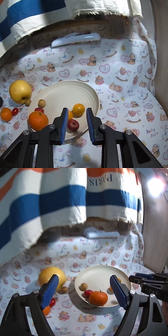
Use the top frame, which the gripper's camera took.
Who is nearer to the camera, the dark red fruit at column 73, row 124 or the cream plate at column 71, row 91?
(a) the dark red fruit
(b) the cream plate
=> a
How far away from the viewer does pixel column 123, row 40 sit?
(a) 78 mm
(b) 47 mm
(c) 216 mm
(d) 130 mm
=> c
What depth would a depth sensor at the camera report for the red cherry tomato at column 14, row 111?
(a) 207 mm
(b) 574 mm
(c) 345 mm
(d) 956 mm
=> a
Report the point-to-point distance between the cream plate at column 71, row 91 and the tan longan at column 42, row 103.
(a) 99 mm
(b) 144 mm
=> a
